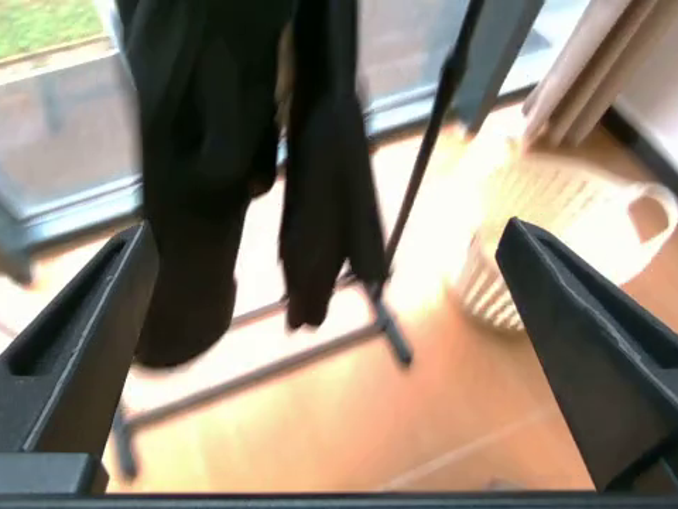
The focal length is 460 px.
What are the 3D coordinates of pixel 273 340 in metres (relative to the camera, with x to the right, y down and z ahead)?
(-0.179, 0.228, 1.220)

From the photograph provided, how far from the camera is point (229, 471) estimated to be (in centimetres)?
105.8

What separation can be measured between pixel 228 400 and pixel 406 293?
0.559 metres

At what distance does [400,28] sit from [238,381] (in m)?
1.086

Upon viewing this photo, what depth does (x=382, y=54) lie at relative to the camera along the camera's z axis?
54.93 inches

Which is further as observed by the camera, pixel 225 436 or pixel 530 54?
pixel 530 54

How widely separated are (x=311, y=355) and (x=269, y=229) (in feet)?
1.368

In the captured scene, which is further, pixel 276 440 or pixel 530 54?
pixel 530 54

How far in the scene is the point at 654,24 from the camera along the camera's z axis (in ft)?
4.057

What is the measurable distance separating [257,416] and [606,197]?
3.347ft

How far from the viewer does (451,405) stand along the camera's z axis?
1.164 meters

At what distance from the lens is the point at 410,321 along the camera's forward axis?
126.5 centimetres

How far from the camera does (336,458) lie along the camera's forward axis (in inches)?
42.73

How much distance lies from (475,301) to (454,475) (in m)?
0.439

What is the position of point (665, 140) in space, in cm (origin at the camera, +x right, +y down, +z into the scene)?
(99.8, -35.0, 149.4)

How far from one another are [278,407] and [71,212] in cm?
87.3

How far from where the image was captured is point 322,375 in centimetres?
118.3

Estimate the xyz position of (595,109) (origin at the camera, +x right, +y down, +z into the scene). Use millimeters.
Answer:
(783, -446, 1478)

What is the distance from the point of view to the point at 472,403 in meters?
1.170

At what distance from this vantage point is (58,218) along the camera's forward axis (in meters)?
1.333
